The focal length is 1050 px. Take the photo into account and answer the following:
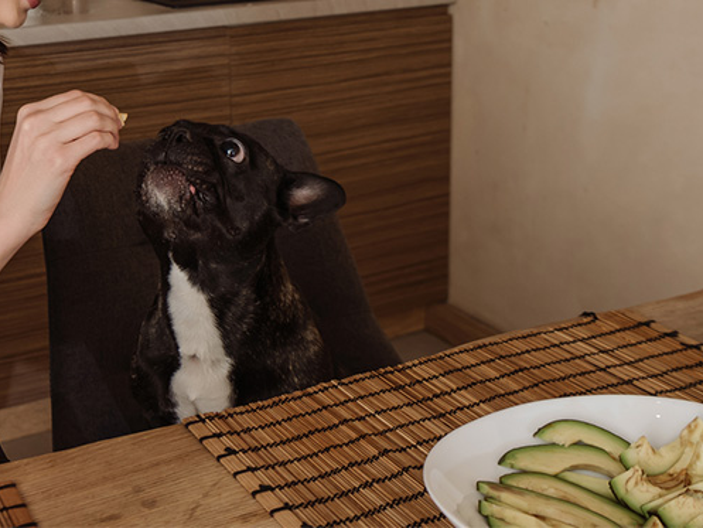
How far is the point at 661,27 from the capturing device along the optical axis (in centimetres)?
233

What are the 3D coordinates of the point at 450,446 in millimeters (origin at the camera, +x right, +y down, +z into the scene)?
(73, 135, 789)

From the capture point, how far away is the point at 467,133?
2.96m

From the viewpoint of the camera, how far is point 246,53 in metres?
2.59

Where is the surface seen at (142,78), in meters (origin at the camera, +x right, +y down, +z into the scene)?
(-0.50, -0.44, 2.47)

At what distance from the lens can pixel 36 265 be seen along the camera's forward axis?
96.6 inches

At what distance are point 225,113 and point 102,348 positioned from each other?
1303 mm

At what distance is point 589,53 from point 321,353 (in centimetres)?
152

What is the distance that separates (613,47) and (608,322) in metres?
1.44

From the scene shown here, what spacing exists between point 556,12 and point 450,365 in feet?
5.69

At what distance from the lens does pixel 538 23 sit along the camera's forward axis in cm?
265

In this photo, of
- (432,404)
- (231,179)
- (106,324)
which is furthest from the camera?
(106,324)

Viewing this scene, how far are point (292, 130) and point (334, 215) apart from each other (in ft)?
0.47

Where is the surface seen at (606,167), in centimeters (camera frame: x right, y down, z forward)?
(60, -23, 254)

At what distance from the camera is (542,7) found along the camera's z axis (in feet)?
8.62

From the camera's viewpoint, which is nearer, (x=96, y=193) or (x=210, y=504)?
(x=210, y=504)

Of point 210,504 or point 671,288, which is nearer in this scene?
point 210,504

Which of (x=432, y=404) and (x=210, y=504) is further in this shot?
(x=432, y=404)

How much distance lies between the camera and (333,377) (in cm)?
131

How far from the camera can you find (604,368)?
1.04 metres

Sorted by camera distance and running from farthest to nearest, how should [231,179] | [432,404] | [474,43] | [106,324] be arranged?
[474,43] → [106,324] → [231,179] → [432,404]

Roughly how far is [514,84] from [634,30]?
0.43 m

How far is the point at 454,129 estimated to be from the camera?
3.01m
